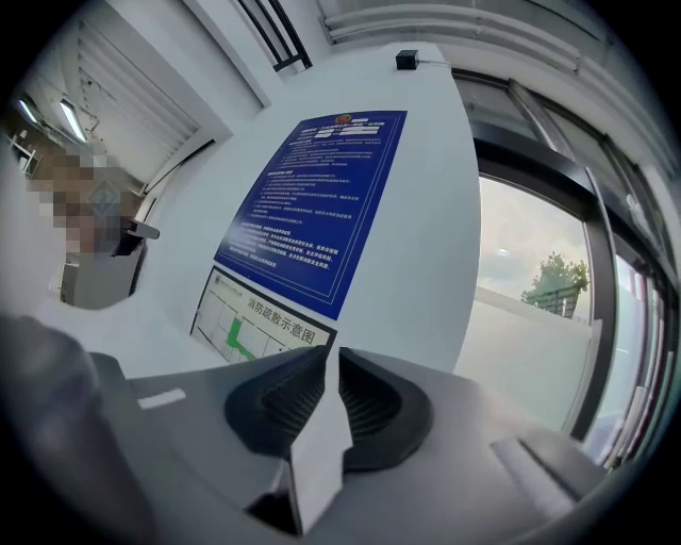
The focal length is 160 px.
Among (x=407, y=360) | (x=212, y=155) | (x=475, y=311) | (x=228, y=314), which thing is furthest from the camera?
(x=212, y=155)

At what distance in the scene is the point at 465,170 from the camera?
0.623 ft

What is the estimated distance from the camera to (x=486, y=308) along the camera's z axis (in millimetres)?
420

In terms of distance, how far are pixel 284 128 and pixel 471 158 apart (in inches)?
20.30

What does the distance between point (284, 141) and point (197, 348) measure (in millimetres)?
540

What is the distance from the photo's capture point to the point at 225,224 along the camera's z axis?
321 mm

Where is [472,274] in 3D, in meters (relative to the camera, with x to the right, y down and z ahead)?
(0.155, 0.005, 0.157)

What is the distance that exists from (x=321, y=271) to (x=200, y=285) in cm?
29.9

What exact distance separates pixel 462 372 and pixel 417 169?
577 millimetres

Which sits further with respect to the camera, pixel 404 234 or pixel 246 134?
pixel 246 134

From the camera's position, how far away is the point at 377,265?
0.623 ft

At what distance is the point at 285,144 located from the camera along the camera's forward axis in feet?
1.128

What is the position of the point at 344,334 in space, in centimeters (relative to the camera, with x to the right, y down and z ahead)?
(0.5, 7.5, 17.9)

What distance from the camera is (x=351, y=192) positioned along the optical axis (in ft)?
0.752

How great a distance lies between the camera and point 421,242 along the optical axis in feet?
0.598

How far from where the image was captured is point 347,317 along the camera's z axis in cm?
18.3

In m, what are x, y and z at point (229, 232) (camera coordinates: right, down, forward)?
(-0.237, -0.080, 0.301)

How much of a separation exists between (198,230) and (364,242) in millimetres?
485

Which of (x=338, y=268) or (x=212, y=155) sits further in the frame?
(x=212, y=155)

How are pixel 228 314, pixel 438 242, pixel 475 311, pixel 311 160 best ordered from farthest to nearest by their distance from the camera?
pixel 475 311 > pixel 311 160 > pixel 228 314 > pixel 438 242

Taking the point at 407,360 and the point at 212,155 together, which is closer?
the point at 407,360

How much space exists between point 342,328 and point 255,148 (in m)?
0.588

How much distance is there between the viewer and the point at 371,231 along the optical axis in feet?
0.667
